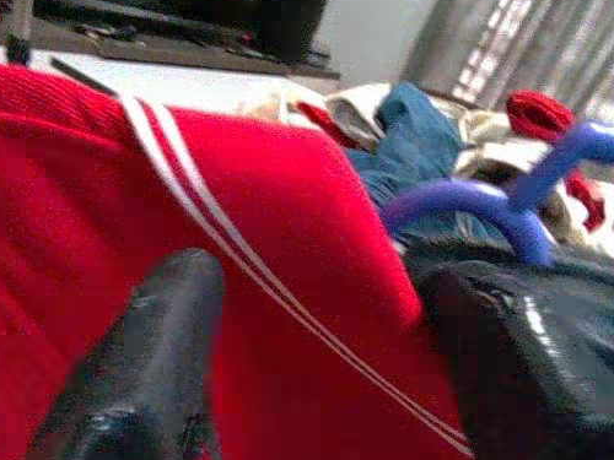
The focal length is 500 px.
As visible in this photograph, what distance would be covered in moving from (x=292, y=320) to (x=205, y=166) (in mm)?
38

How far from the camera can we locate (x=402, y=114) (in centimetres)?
70.4

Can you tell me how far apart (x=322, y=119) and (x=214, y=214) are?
2.156 ft

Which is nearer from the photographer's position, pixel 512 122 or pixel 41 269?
pixel 41 269

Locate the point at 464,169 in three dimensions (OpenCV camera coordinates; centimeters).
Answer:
(20.3, -7.7, 65.4)

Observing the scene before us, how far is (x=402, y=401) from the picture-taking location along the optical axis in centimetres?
10.6

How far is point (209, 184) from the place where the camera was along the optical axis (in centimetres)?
10.0

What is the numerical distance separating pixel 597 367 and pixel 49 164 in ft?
0.351

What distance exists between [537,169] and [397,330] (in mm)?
47

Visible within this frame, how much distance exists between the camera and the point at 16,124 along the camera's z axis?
10.3cm

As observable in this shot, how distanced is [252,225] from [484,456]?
5.8 centimetres

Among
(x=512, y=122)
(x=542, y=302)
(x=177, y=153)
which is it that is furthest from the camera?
(x=512, y=122)

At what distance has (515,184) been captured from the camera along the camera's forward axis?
0.365ft

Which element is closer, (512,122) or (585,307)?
(585,307)

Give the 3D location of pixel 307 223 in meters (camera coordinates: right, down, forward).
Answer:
(0.000, -0.001, 0.100)

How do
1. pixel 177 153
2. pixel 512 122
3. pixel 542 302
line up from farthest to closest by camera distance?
pixel 512 122, pixel 177 153, pixel 542 302

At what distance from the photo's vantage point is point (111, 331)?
0.067 meters

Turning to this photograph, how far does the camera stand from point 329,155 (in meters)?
0.101

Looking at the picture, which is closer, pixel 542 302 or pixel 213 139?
pixel 542 302

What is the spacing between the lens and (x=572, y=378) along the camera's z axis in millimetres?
63

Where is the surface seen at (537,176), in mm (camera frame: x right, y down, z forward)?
(50, -12, 110)

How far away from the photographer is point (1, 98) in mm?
102

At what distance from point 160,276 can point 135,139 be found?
3.2 cm
